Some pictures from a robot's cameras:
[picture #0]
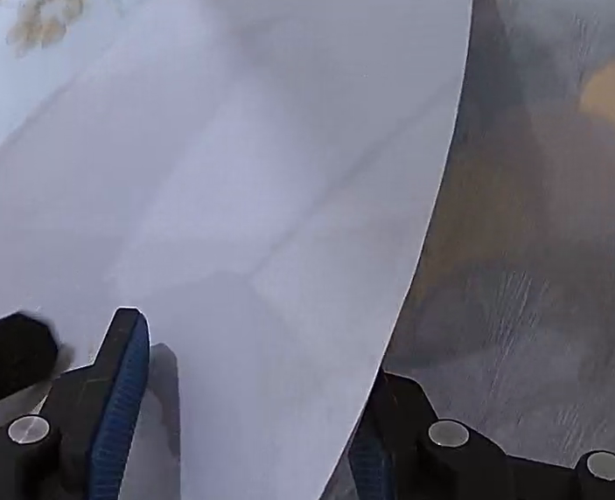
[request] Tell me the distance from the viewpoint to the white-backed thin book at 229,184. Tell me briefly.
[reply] About 14.3 centimetres.
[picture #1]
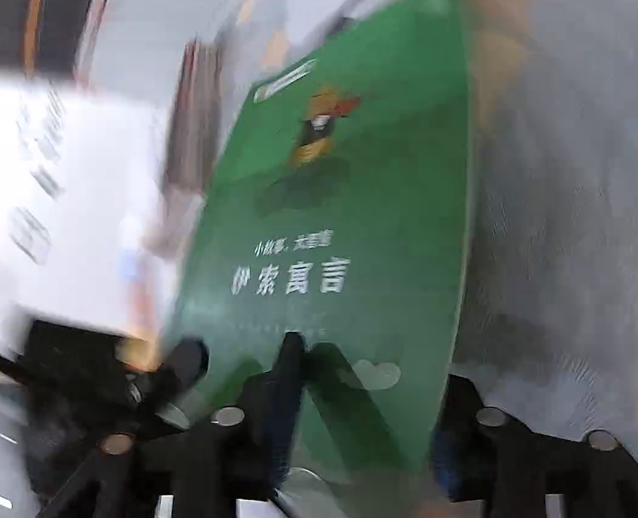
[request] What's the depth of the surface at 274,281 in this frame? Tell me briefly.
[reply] 13.9 centimetres, roughly.
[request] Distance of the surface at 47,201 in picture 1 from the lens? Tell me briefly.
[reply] It's roughly 129.5 centimetres from the lens.
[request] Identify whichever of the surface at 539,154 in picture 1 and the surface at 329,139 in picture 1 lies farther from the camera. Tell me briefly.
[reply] The surface at 329,139 in picture 1 is farther.
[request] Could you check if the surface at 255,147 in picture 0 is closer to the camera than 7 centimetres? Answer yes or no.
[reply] no
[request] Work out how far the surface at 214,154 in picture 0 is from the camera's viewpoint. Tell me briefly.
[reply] Roughly 15.3 centimetres.
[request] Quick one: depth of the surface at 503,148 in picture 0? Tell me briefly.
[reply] Around 17.2 centimetres.
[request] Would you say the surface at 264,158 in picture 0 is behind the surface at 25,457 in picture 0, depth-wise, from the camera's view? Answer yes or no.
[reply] yes
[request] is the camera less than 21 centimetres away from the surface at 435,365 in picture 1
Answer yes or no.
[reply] yes
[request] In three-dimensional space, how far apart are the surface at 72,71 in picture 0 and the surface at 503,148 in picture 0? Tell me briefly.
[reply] 21.0 centimetres or so.
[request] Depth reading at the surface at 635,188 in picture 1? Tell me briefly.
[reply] It's 6.9 centimetres away.
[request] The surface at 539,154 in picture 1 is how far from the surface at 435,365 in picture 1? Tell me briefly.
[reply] roughly 6.7 centimetres
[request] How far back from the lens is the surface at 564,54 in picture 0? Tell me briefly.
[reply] Estimated at 17.9 centimetres.
